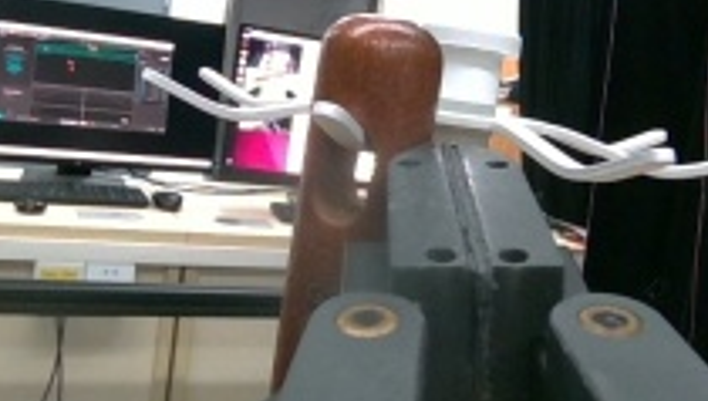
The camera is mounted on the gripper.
Looking through the camera, the surface at (146, 183) is about one hundred sixty-nine centimetres away.
As far as I can tell, the surface at (638, 92) is one hundred twenty-five centimetres from the camera.
The surface at (197, 203) lies at roughly one hundred sixty centimetres from the camera.
The camera is separated from the surface at (261, 230) by one hundred forty-seven centimetres.
Looking through the camera, the surface at (166, 166) is about one hundred sixty-seven centimetres away.
The estimated depth of the surface at (112, 251) from the camera is one hundred twenty-eight centimetres.
Measured in 3D, the distance from the surface at (197, 203) to the surface at (551, 38) is ninety-eight centimetres.
